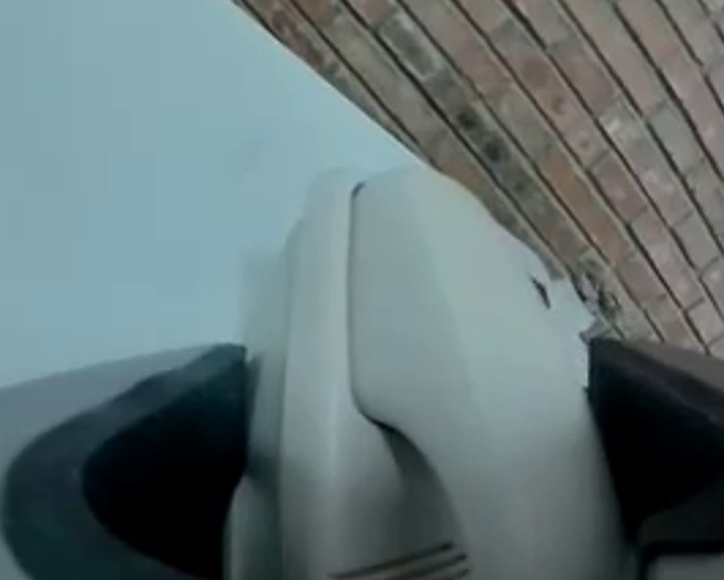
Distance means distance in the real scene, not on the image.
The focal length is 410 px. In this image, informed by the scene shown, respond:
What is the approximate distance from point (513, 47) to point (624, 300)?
46.9 centimetres

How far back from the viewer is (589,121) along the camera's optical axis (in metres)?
0.486

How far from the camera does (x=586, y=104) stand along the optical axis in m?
0.473

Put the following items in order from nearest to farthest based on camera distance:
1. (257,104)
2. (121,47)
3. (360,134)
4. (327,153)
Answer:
(121,47), (257,104), (327,153), (360,134)

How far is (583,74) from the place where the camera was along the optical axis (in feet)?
1.479

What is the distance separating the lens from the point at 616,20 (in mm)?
397

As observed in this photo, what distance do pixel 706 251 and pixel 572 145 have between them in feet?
1.047

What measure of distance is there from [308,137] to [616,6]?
1.535 feet

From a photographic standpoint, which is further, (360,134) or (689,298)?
(689,298)

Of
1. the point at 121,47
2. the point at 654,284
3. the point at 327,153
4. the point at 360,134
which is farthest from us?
the point at 654,284

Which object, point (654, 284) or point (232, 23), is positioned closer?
point (232, 23)

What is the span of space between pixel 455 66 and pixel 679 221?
438 mm

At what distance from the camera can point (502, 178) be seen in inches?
22.11

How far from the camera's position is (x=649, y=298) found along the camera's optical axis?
2.061 ft

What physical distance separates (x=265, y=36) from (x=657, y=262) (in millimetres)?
667

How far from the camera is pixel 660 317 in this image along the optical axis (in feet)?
2.120

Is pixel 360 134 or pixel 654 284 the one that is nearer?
pixel 360 134

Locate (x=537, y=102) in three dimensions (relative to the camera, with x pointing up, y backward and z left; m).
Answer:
(0.248, -0.487, -0.241)

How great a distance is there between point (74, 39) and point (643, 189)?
675 mm

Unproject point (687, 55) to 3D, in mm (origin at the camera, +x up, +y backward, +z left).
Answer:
(294, -398, -453)

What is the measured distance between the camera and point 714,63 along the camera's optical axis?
0.393 m

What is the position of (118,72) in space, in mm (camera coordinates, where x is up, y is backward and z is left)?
(92, -161, 117)

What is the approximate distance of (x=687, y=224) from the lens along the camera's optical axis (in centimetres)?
54.0
